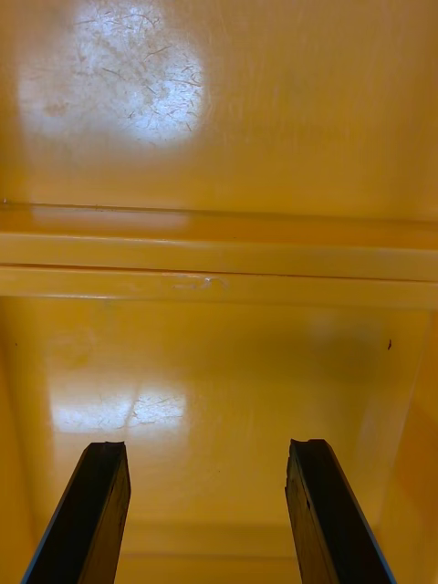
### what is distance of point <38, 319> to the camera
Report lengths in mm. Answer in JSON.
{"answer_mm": 247}

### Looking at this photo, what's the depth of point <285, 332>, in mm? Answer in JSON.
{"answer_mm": 250}

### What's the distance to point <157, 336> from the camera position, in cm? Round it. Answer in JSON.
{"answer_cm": 25}

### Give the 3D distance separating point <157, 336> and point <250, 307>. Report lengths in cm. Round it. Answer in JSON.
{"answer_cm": 7}

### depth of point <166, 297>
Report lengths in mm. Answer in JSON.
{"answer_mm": 172}

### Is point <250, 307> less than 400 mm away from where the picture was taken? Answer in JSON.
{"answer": true}

